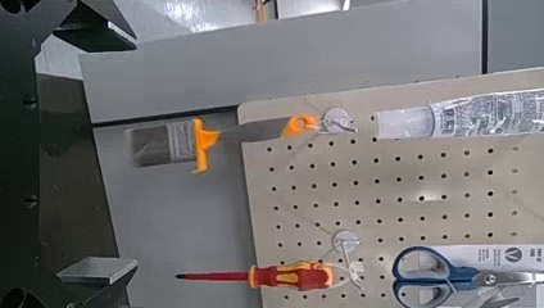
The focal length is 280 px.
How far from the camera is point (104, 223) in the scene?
472mm

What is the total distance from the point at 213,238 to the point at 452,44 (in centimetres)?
45.2

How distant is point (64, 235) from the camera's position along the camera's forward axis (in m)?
0.40

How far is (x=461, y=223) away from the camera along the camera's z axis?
1.239ft

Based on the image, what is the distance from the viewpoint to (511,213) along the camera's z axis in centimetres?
36.8

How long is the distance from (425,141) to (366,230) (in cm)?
14.5

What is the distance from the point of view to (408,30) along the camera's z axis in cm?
37.3

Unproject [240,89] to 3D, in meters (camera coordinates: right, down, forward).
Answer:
(-0.050, -0.102, 0.417)

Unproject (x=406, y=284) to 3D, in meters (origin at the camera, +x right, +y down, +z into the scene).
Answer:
(0.145, 0.139, 0.303)

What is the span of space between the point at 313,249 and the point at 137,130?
290 mm

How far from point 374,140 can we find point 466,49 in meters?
0.17

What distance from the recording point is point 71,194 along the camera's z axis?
16.41 inches

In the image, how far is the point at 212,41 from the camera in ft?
1.35

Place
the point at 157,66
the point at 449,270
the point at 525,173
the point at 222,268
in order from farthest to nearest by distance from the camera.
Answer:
the point at 222,268 → the point at 157,66 → the point at 525,173 → the point at 449,270

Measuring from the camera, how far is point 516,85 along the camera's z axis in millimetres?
343

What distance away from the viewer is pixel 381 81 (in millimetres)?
387

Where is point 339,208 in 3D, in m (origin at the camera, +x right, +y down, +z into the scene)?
(0.093, 0.073, 0.396)

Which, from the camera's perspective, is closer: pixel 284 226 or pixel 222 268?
pixel 284 226

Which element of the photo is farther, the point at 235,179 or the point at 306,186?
the point at 235,179

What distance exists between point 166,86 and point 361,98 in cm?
29.2

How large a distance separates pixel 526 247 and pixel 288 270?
0.26 meters

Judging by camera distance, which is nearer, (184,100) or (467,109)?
(467,109)

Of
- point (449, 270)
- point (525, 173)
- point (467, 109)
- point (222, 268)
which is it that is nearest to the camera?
point (467, 109)
